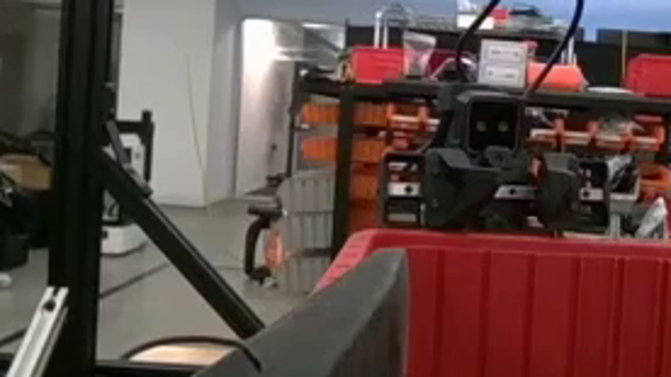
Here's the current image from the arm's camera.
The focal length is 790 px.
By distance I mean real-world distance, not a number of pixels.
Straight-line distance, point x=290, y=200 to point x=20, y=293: 220 cm.
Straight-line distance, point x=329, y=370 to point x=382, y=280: 2 cm.
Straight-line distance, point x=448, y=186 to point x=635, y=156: 179 cm.
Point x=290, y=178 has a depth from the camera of 286 cm.
